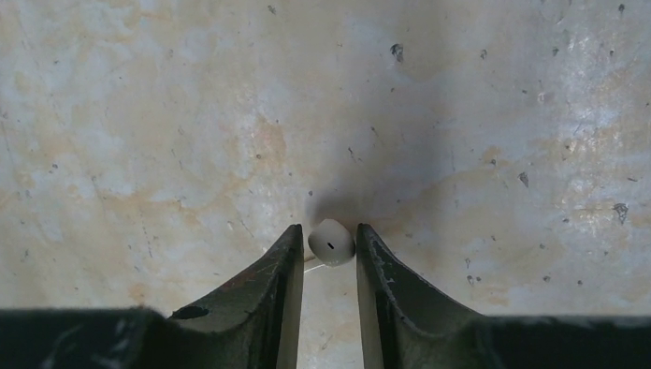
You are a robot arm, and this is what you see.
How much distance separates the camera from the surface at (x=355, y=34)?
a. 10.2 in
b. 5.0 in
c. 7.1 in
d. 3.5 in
b
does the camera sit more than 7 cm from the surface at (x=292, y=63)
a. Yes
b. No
a
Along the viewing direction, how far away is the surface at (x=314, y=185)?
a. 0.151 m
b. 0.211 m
a
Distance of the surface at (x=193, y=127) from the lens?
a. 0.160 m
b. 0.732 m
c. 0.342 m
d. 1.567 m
a
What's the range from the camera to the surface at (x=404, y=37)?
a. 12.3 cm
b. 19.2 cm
a
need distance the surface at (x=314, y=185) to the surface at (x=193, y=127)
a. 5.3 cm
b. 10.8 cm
a
